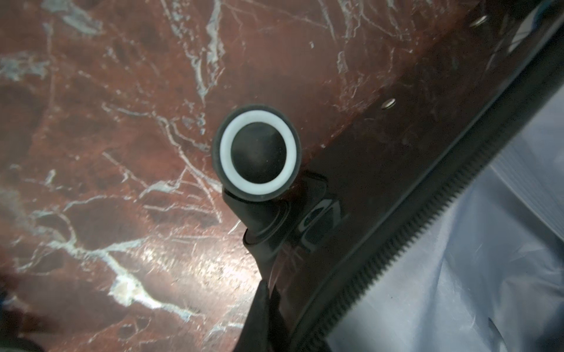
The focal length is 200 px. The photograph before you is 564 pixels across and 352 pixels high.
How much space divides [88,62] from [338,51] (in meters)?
0.182

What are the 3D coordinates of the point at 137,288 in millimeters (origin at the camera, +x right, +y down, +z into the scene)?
(-114, 84, 156)

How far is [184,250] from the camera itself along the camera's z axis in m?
0.161

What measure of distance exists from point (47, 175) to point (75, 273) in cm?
6.8

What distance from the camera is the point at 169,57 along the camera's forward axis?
0.458 feet

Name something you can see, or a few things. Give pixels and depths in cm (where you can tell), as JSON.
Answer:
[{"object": "zipper", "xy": [397, 244]}, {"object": "wheel", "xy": [257, 156], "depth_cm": 11.4}]

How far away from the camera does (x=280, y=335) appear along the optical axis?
65 mm

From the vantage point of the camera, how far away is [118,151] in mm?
140

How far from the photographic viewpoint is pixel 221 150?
0.106 meters

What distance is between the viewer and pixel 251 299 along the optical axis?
0.182 m

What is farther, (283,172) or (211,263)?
(211,263)

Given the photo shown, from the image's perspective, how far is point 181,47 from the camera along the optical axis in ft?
0.461

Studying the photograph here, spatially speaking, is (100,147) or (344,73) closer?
(100,147)

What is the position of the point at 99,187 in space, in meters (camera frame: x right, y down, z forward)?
(-0.129, 0.008, 0.140)

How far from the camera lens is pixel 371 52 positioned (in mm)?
178

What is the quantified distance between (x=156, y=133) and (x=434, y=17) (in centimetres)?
26.9

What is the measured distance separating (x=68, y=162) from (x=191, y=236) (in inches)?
3.71

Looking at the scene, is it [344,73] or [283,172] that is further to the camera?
[344,73]
